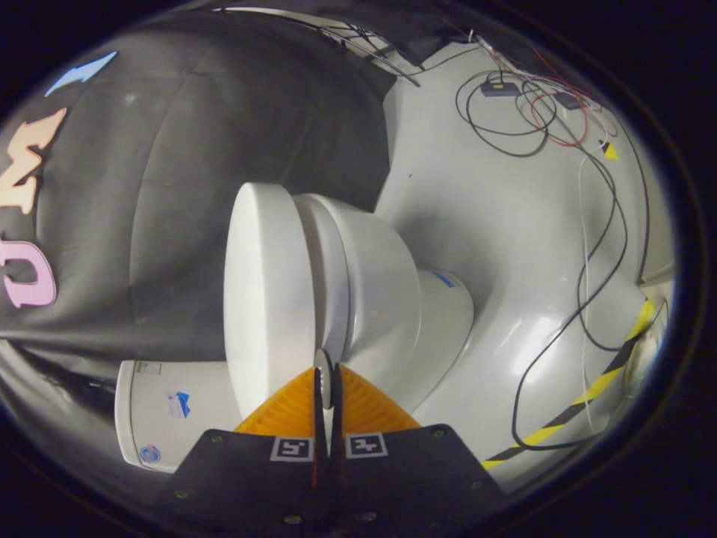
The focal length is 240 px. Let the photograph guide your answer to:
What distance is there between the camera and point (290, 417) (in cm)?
8.3

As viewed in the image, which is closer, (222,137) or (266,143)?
(222,137)

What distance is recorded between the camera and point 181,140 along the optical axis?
0.380 metres

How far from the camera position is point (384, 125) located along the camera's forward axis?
635 millimetres

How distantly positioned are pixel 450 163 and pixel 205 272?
68.9cm

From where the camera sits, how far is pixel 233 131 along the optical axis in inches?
17.23

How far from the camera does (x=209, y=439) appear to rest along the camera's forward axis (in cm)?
5.3

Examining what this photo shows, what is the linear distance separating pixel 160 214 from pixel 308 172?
40.4 cm

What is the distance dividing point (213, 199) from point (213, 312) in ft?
1.331

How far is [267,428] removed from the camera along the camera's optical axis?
73mm

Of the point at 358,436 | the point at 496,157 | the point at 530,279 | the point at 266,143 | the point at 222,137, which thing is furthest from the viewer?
the point at 266,143

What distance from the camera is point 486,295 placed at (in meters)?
0.349

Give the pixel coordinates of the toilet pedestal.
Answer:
[443, 279]

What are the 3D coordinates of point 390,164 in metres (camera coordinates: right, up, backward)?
(0.100, 0.336, -0.633)

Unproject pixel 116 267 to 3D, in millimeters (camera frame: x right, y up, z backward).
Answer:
(-648, 16, -422)

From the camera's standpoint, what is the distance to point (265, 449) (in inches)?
2.19

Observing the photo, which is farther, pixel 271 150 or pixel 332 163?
pixel 332 163

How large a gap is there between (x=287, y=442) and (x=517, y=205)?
418 millimetres
